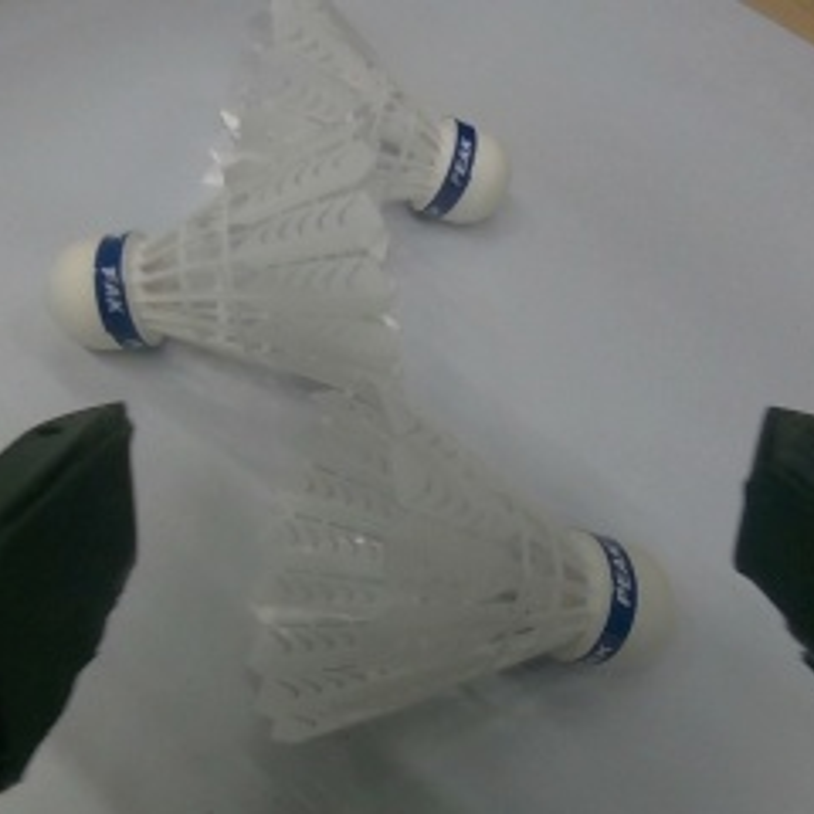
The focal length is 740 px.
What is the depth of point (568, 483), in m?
0.180
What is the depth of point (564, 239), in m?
0.219
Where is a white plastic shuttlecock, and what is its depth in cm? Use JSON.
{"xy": [429, 585], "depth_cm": 11.4}
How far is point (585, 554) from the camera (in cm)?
13.9
